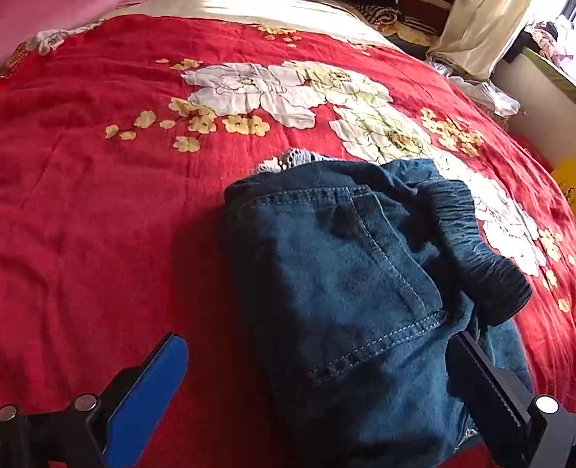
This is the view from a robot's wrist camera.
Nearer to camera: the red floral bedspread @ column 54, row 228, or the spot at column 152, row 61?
red floral bedspread @ column 54, row 228
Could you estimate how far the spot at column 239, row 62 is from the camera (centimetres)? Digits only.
39.8
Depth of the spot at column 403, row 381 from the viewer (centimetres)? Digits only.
11.5
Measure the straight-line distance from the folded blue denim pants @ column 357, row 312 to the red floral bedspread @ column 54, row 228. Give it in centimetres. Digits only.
19.6
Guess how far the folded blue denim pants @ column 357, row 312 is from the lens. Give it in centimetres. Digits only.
13.7
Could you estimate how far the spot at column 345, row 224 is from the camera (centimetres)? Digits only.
17.0
